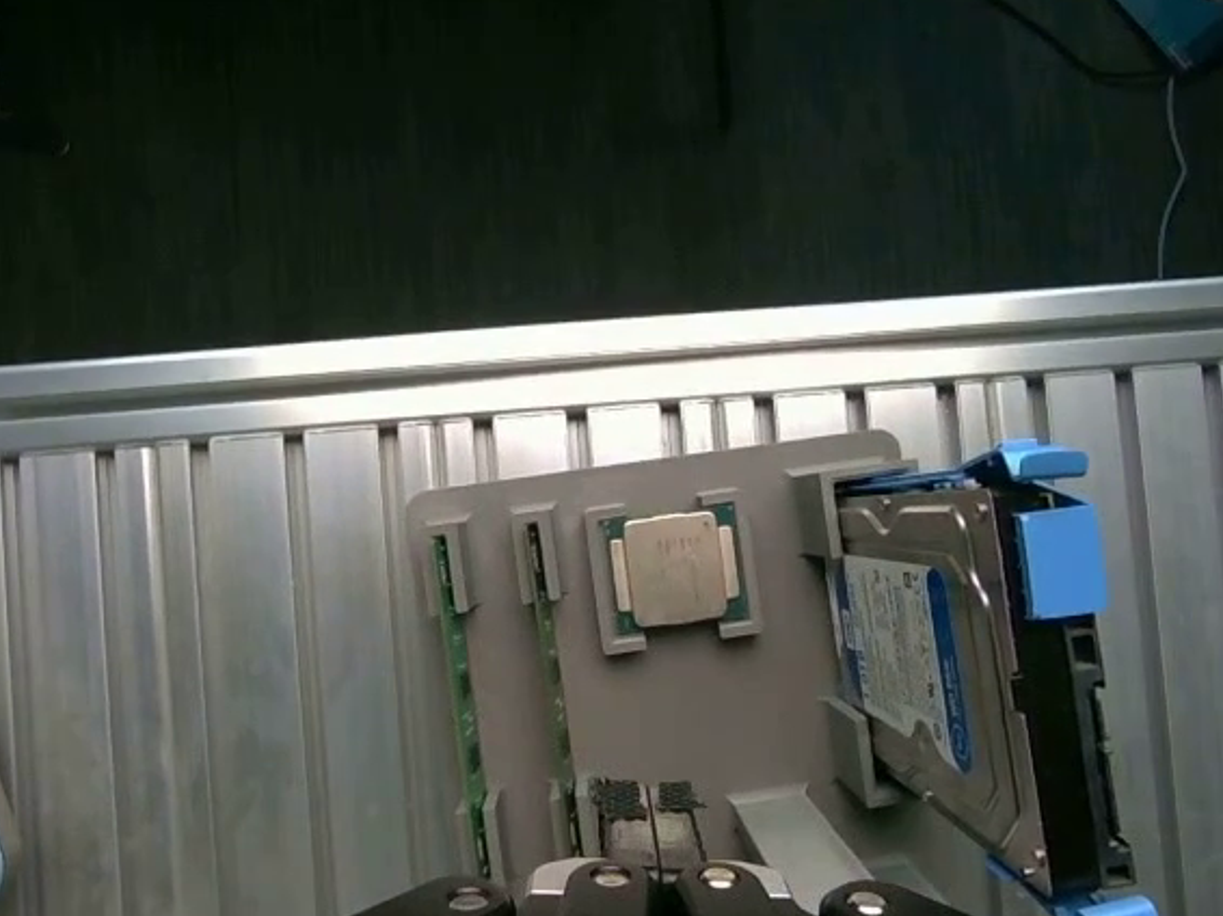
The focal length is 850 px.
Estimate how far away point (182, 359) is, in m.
0.355
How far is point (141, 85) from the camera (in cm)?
121.1
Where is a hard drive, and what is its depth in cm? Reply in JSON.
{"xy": [977, 694], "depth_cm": 22.4}
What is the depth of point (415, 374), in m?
0.360
